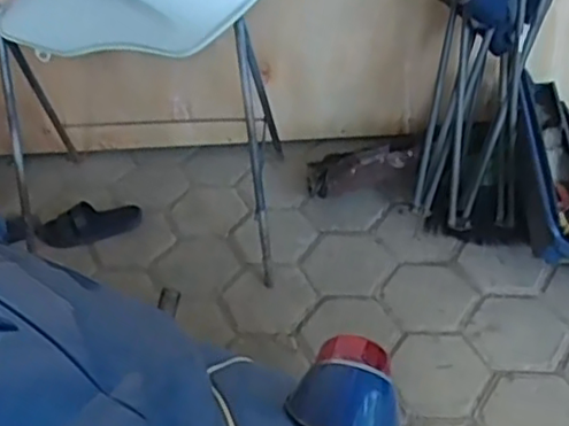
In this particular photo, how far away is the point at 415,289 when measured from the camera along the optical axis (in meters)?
1.66

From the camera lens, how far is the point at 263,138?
6.614 ft

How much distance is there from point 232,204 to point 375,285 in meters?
0.47

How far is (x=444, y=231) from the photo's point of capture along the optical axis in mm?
1756

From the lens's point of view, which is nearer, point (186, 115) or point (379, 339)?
point (379, 339)

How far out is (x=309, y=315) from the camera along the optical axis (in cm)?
163.7

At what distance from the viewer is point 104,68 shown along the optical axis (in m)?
1.90

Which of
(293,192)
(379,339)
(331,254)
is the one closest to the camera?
(379,339)

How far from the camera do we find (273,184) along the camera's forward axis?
201.0 cm

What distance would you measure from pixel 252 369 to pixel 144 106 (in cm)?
117.2

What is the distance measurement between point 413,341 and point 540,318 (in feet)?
0.87

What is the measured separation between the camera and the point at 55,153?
215.9cm

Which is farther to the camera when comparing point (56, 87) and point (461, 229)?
point (56, 87)

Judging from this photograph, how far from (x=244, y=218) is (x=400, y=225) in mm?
376

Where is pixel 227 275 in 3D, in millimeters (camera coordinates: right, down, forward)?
(-133, 143, 1751)

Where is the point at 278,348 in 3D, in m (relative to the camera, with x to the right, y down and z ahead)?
(-0.012, 0.279, 1.560)

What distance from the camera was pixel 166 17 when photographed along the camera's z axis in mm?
1517

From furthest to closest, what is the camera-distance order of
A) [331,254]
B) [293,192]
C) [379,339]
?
[293,192]
[331,254]
[379,339]

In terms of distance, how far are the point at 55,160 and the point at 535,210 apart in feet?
4.39

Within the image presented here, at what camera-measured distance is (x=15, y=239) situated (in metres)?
1.77

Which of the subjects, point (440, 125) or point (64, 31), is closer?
point (64, 31)

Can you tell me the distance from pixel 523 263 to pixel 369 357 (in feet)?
3.16

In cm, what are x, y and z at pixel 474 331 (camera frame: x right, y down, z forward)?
(38.6, 24.1, 154.7)
